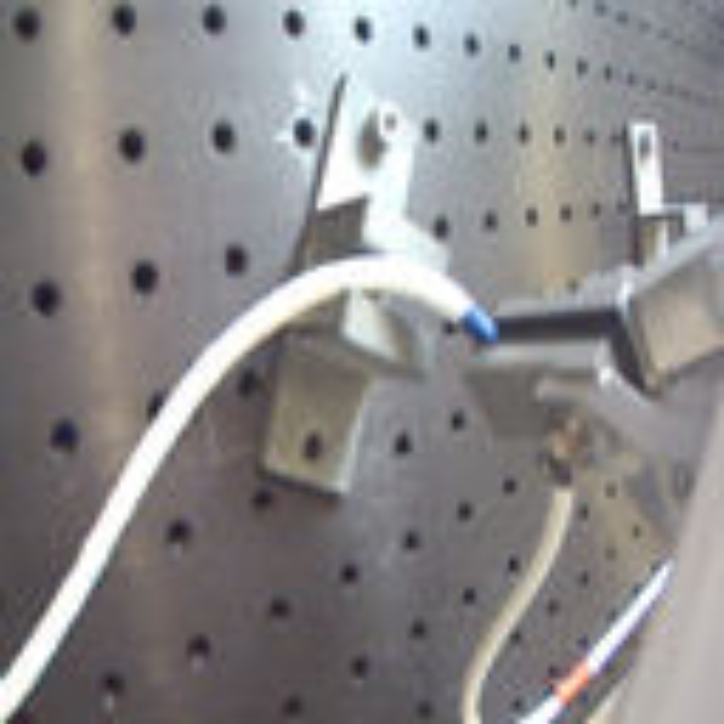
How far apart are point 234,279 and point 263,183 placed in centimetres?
2.1

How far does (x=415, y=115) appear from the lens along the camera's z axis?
18.5cm

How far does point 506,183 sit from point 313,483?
0.112 meters

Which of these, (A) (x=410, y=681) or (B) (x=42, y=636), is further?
(A) (x=410, y=681)

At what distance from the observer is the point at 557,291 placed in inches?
9.18

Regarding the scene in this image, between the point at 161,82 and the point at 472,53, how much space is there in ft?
0.392

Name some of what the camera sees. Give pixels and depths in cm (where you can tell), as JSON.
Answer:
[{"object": "metal clip", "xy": [336, 398], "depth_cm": 16.6}, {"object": "cable", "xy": [144, 460]}]

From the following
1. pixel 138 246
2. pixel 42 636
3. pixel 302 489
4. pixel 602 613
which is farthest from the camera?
pixel 602 613

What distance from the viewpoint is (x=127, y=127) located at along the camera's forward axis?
0.131 metres

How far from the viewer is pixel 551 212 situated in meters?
0.230

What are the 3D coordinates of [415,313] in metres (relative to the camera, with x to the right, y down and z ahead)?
(0.015, -0.012, 0.187)

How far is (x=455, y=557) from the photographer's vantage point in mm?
201

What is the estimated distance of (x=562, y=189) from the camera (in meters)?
0.235

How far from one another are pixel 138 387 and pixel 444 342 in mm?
100

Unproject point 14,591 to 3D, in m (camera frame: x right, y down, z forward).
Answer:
(-0.081, 0.039, 0.117)

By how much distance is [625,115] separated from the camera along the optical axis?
26.8 cm

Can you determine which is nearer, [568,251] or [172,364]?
[172,364]

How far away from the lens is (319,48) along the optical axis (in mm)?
163
